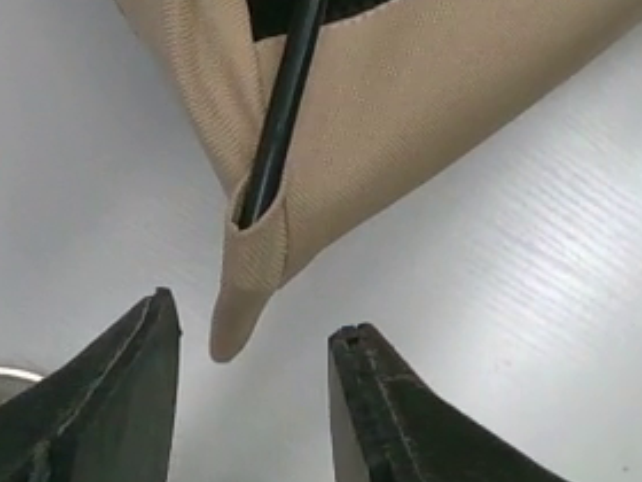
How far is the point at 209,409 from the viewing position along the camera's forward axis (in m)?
0.40

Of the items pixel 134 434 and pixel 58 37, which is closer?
pixel 134 434

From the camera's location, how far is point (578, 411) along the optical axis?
16.83 inches

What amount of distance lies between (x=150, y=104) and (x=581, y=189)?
216mm

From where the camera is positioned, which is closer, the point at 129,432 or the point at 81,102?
the point at 129,432

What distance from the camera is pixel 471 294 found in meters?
0.43

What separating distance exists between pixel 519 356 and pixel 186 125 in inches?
7.52

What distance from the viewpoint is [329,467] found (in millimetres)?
402

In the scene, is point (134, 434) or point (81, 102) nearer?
point (134, 434)

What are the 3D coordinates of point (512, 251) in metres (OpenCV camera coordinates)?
(0.092, 0.005, 0.438)

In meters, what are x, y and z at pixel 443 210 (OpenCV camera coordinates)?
(0.059, -0.015, 0.436)

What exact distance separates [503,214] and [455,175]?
3.0 cm

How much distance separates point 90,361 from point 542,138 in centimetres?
36.7

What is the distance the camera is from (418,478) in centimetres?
8.2

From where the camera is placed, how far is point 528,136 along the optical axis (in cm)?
45.3

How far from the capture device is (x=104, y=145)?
1.357 feet

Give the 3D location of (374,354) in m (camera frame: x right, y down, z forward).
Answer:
(0.007, 0.015, 0.123)

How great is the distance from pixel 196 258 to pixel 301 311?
5.4 cm

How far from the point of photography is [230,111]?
148 mm

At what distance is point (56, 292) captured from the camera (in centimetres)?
39.6

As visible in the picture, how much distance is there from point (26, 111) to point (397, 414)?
1.153 feet
